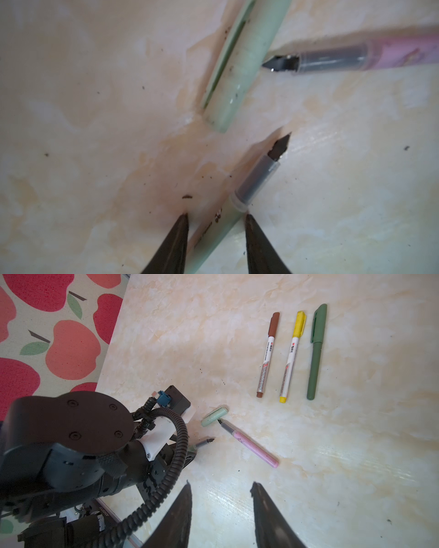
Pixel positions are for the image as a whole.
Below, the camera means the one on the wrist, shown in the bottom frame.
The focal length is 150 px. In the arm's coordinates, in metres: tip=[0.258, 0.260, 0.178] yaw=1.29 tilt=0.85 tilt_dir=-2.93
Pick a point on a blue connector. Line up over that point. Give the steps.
Blue connector: at (163, 397)
Spot straight below the gripper: (270, 465)
Error right in the image: about -0.113 m
Error up in the image: about 0.087 m
Image right, in the arm's axes = (cos(yaw), sin(yaw)) = (cos(1.29), sin(1.29)) = (0.277, 0.961)
Image up, in the arm's axes = (-sin(yaw), cos(yaw)) = (-0.961, 0.277)
Move = error right * image right + error up * image up = -0.113 * (0.277, 0.961) + 0.087 * (-0.961, 0.277) = (-0.115, -0.084) m
Target = tip + move = (0.258, 0.260) + (-0.115, -0.084) = (0.143, 0.176) m
Length of the move = sqrt((-0.115)^2 + (-0.084)^2) = 0.142 m
Lined up already (within 0.02 m)? 0.142 >= 0.02, so no
